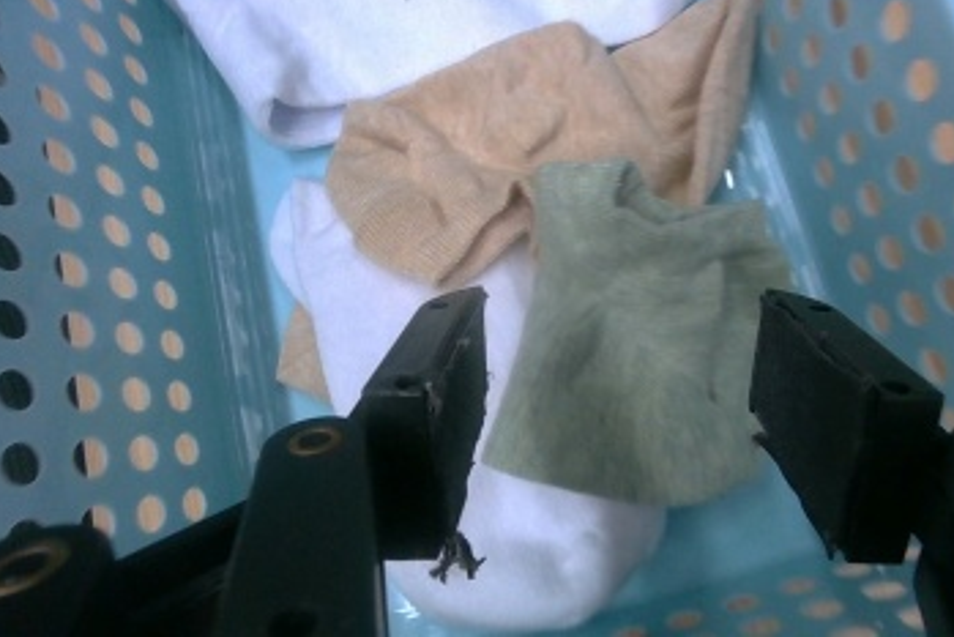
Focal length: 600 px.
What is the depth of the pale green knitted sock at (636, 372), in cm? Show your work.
Physical size ≈ 7.0 cm
Edge pixels: (613, 495), (669, 202)
Size in pixels = √((669 − 613)² + (495 − 202)²) = 298 px
Distance = focal length × physical size / size in pixels = 600 × 7.0 / 298 = 14.1 cm
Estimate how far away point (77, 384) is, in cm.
13.4
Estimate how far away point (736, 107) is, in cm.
18.2
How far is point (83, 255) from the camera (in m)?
0.145
